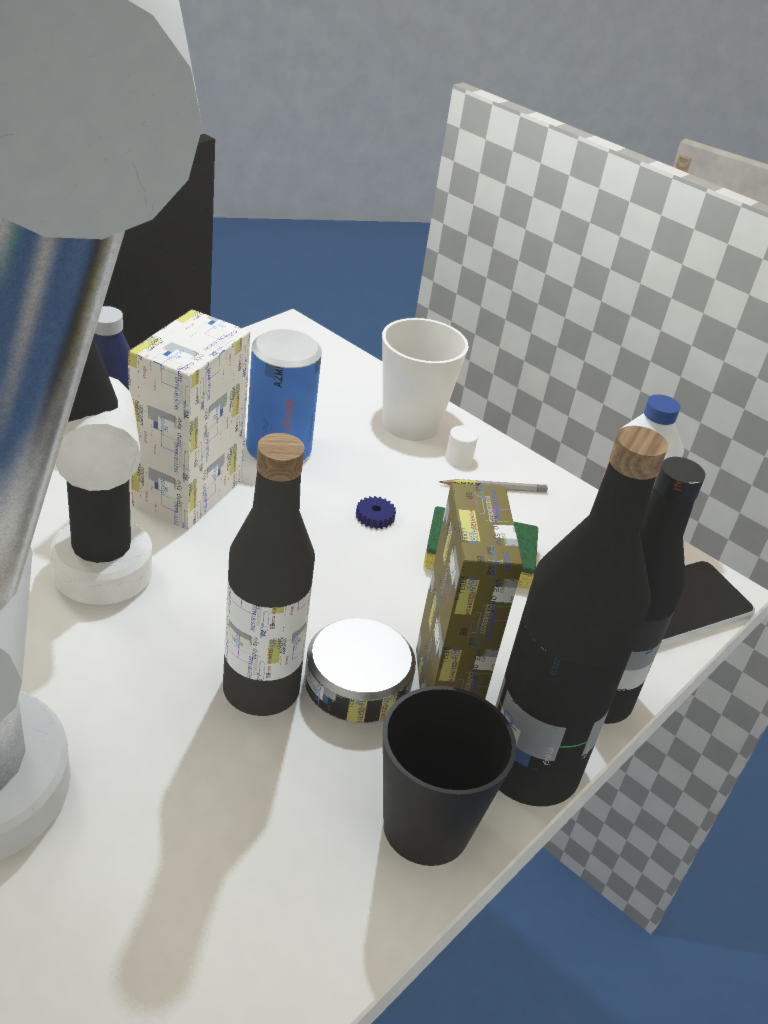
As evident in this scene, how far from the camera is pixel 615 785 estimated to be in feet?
5.396

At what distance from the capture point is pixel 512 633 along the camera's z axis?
2.980 ft

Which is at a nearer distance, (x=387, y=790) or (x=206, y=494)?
(x=387, y=790)

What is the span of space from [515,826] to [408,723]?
0.117 meters

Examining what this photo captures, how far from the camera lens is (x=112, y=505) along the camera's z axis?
32.65 inches

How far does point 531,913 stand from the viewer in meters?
1.732

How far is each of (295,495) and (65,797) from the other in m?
0.261

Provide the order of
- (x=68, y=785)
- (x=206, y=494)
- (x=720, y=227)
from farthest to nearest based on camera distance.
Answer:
(x=720, y=227) → (x=206, y=494) → (x=68, y=785)

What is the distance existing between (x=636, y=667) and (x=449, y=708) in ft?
0.547

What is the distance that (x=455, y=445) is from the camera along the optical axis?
1.071m

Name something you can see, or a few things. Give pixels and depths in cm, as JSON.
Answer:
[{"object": "can", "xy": [358, 669], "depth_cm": 80.6}, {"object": "box", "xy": [469, 590], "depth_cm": 72.1}]

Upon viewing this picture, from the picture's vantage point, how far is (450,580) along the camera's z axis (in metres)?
0.745

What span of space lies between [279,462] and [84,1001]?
13.43 inches

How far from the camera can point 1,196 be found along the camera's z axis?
1.372 feet

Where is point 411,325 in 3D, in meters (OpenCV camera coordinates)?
(0.029, -0.194, 1.104)

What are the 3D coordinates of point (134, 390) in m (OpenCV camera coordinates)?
(-0.210, -0.102, 0.892)

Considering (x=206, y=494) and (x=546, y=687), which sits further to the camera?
(x=206, y=494)

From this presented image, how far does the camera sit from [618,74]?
3617 mm
